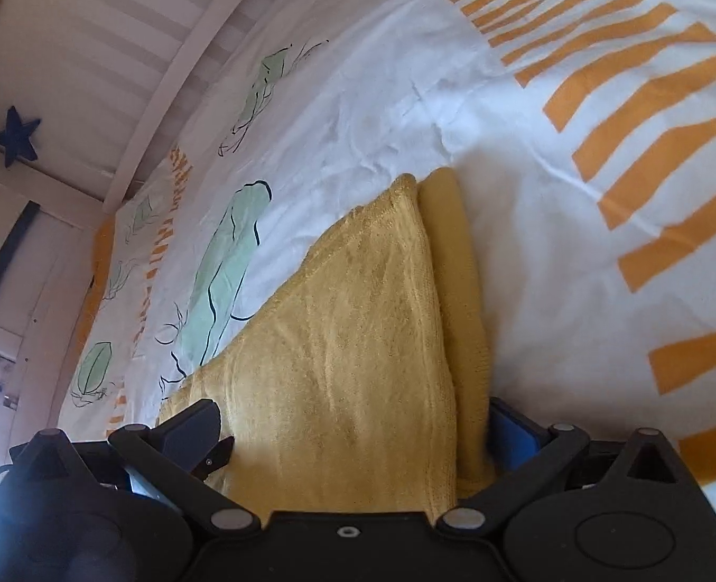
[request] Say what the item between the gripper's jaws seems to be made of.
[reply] Soft woven or knitted fabric
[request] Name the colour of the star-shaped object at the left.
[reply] Dark blue
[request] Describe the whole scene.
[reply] A black gripper is positioned around a folded mustard-yellow cloth item lying on white bedding. The bedding is printed with orange stripes and pale green shapes with black line drawings. At the upper left are pale, slatted-looking panels and a dark blue star.
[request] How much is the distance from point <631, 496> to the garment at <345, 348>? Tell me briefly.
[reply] Straight line: 5.6 in.
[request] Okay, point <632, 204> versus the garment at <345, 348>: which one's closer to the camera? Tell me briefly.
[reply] Should be point <632, 204>.
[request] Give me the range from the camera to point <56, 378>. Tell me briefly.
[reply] Somewhere near 35.8 in.
